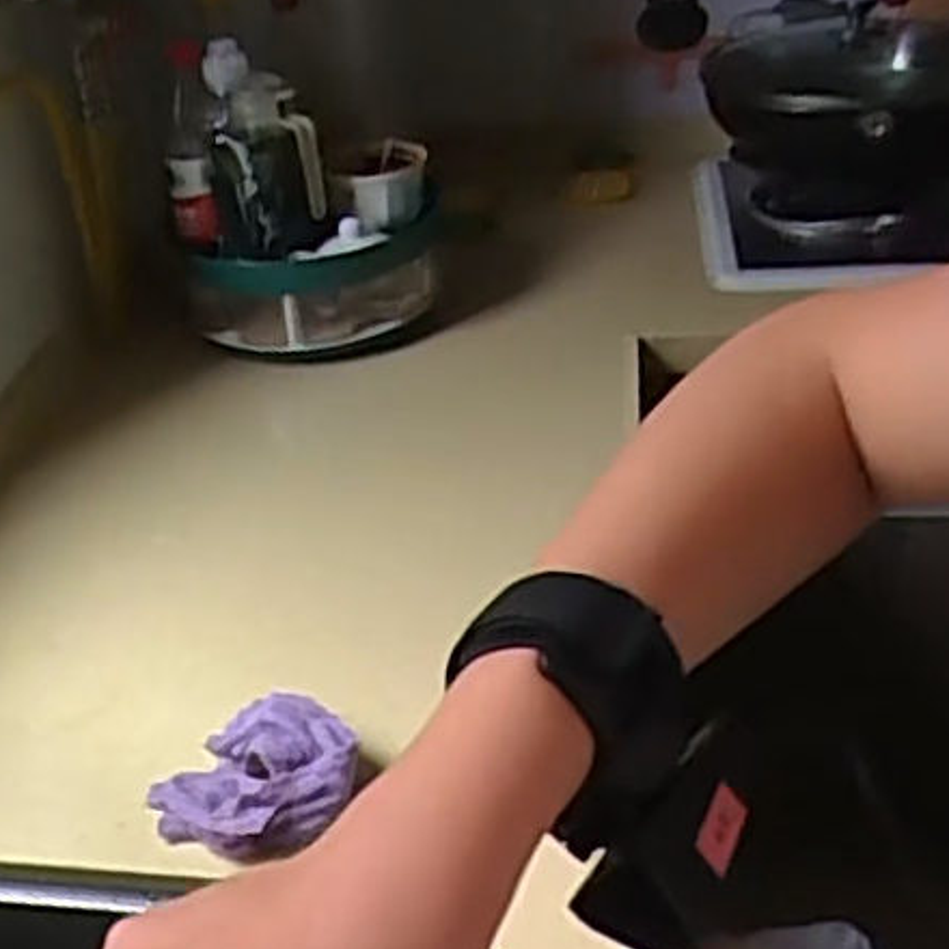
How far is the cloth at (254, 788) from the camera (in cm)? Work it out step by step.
Edges: (167, 844), (326, 707)
Physical size ≈ 13.0 cm
Size in pixels = √((326 - 167)² + (844 - 707)²) = 210 px
Focal length ≈ 1280 px
Depth = focal length × physical size / size in pixels = 1280 × 13.0 / 210 = 79.2 cm
